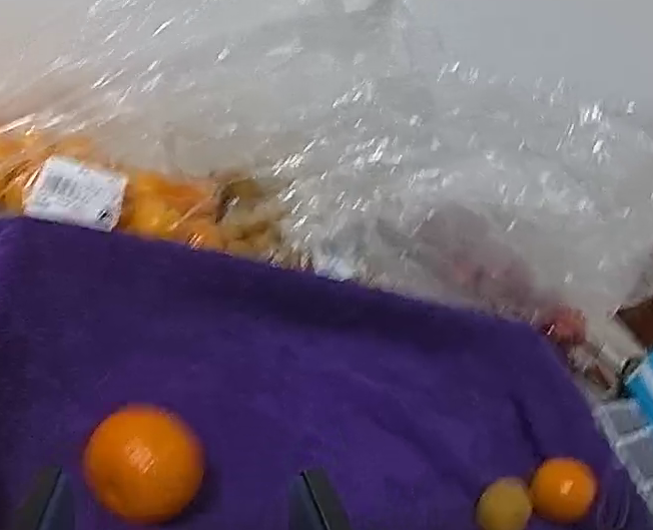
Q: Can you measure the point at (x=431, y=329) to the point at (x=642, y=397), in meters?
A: 0.204 metres
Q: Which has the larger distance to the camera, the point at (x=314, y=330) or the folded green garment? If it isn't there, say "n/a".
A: n/a
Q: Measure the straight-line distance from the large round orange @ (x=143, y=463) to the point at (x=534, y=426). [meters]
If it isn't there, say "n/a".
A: 0.248 metres
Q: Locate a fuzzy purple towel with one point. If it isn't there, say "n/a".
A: (x=271, y=353)
